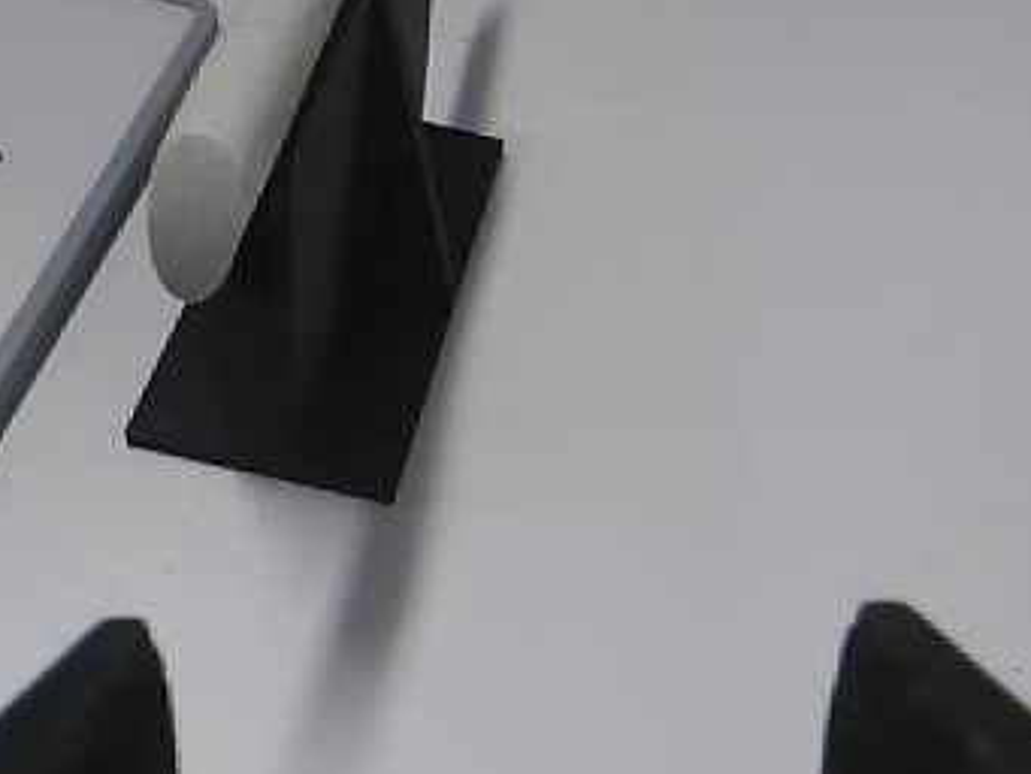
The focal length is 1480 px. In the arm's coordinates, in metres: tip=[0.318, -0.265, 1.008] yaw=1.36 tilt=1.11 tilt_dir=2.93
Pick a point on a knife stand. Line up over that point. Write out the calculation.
Knife stand: pixel (325, 252)
Going straight down, the gripper lands: below the picture
Offset right in the picture ≈ -0.041 m
Offset up in the picture ≈ 0.220 m
Picture right, in the arm's axes = (cos(yaw), sin(yaw)) = (cos(1.36), sin(1.36)) = (0.209, 0.978)
Picture up, in the arm's axes = (-sin(yaw), cos(yaw)) = (-0.978, 0.209)
Move = offset right * picture right + offset up * picture up = -0.041 * (0.209, 0.978) + 0.220 * (-0.978, 0.209) = (-0.224, 0.006) m
Target = tip + move = (0.318, -0.265) + (-0.224, 0.006) = (0.094, -0.259) m
Length of the move = sqrt((-0.224)^2 + 0.006^2) = 0.224 m
Lined up before the move (within 0.02 m)? 0.224 >= 0.02, so no
